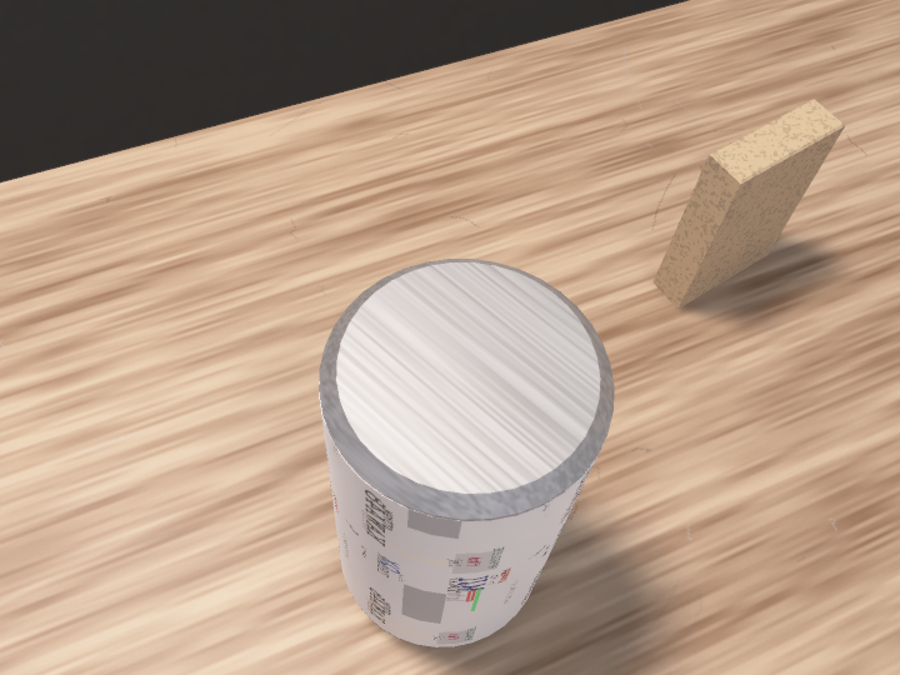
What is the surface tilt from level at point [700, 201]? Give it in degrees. 90°
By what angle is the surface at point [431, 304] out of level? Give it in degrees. 0°
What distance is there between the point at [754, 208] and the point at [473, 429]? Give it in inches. 7.0 inches
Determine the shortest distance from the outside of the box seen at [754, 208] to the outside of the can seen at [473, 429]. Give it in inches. 4.1 inches
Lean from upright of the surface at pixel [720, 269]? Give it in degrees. 0°
